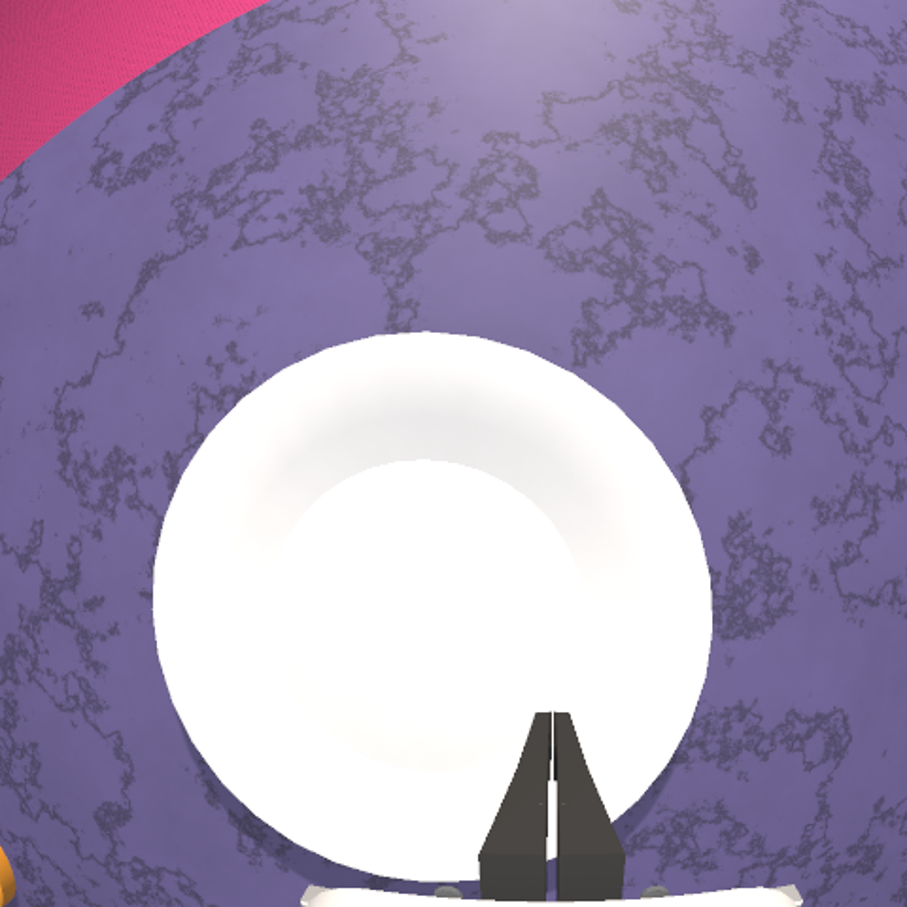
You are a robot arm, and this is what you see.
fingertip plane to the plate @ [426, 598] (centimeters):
10.0
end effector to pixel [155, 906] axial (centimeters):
6.4
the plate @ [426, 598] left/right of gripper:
left
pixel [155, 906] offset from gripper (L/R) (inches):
9.5 left
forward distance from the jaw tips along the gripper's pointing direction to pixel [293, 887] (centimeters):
7.9
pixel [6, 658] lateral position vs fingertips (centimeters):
33.0 left
